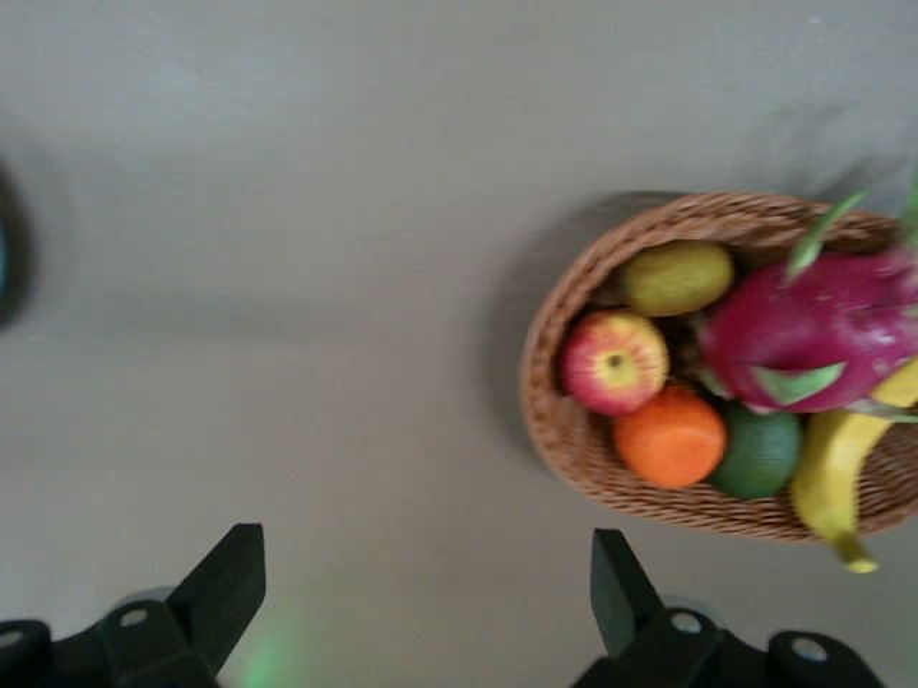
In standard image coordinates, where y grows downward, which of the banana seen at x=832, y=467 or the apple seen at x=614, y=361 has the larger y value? The banana.
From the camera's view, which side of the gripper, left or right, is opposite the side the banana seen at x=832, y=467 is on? Left.
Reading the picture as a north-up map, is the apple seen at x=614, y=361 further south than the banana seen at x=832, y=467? No.
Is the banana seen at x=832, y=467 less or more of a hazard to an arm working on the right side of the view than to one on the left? More.
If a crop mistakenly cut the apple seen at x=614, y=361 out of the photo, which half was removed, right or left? Right.
